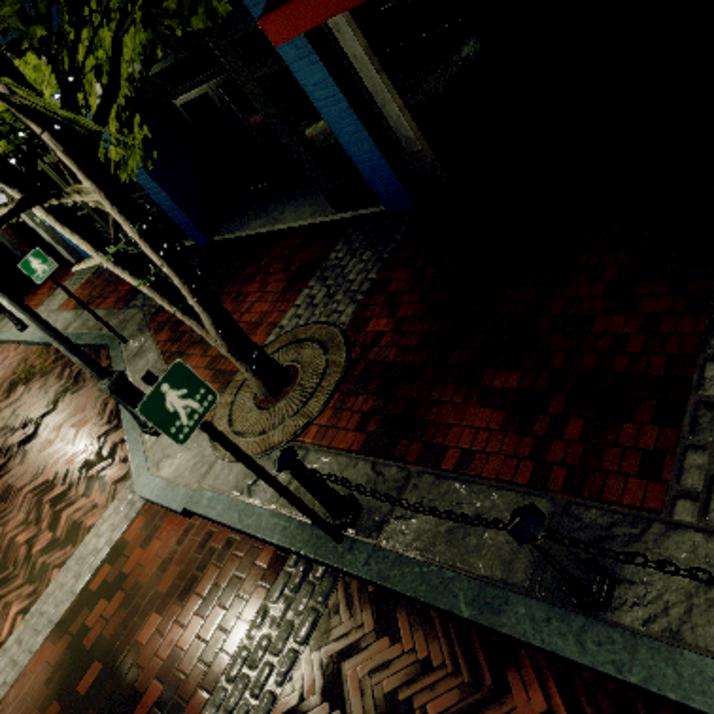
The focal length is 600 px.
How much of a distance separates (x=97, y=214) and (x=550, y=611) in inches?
495

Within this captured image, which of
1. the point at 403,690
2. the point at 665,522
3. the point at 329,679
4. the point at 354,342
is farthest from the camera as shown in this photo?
the point at 354,342

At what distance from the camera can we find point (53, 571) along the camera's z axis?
7161 millimetres

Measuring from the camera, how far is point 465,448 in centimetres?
469

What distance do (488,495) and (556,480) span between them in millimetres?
489

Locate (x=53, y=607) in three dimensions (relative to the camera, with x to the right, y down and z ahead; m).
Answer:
(-3.02, 2.47, 6.69)

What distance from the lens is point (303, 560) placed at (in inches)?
201

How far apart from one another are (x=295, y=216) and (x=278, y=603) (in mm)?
6327

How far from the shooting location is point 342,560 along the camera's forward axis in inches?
183

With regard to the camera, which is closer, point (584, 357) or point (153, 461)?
point (584, 357)

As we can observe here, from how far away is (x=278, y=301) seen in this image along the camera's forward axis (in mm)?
8198

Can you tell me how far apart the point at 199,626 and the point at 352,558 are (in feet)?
5.21

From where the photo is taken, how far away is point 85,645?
5999mm

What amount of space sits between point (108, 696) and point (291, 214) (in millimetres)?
6813

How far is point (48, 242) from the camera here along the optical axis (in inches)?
691

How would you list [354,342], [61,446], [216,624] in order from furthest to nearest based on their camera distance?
[61,446]
[354,342]
[216,624]

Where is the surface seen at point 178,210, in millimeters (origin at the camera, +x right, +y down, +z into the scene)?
(-3156, -2681, 10896)

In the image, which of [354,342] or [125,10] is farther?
[354,342]

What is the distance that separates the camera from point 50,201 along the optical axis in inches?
189

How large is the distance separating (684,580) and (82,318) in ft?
39.4

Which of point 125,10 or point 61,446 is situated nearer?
point 125,10

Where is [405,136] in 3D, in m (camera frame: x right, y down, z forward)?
(0.62, -2.77, 7.28)

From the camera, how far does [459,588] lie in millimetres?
3955
